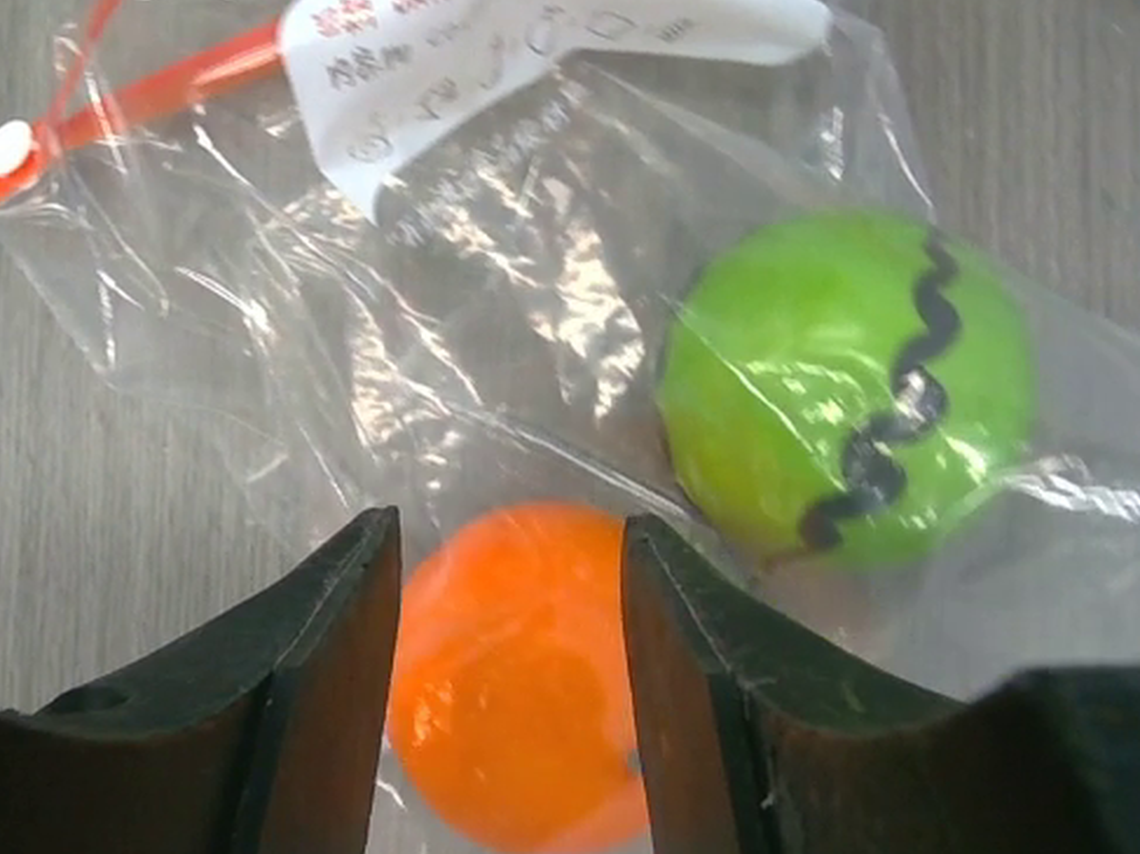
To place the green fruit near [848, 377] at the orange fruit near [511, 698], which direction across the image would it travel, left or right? Left
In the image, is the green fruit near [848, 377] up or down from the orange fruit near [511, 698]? Up
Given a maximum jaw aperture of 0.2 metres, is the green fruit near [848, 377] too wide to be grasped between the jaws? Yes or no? No
